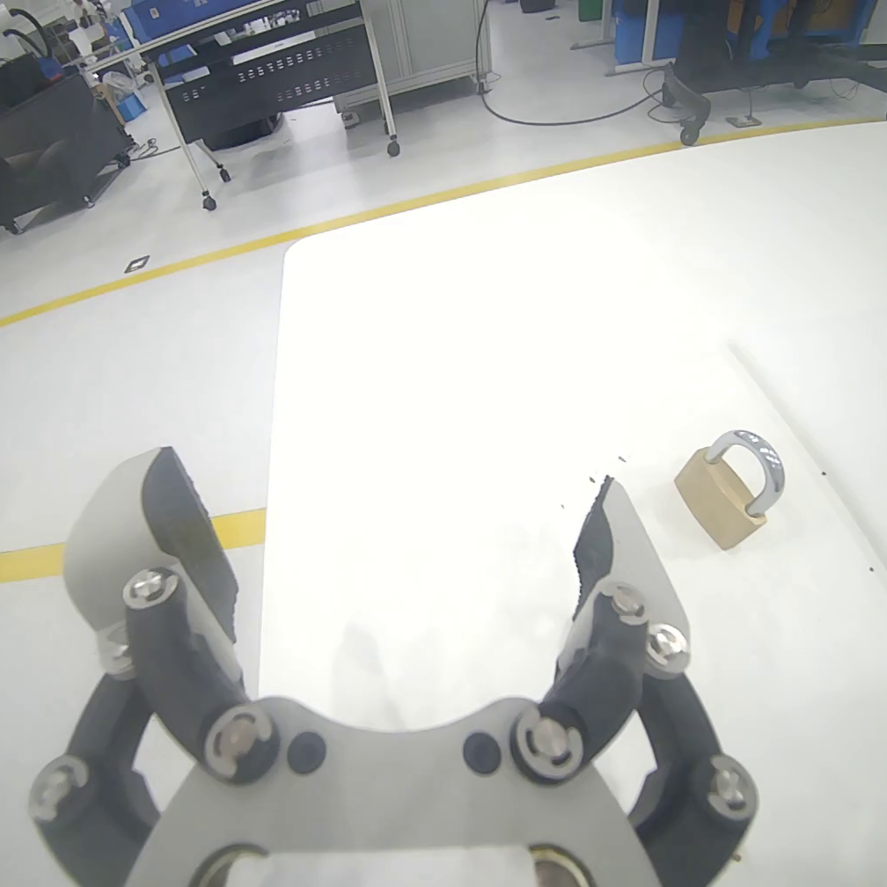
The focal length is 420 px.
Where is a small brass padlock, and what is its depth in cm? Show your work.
Pixel: (719, 509)
Endpoints: (707, 447), (764, 523)
Size in pixels = √((764 − 707)² + (523 − 447)²) = 95 px
Physical size ≈ 4.7 cm
Distance from the camera = focal length × physical size / size in pixels = 420 × 4.7 / 95 = 20.8 cm
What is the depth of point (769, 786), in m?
0.157
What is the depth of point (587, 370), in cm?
28.5
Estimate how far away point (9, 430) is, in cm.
163.2
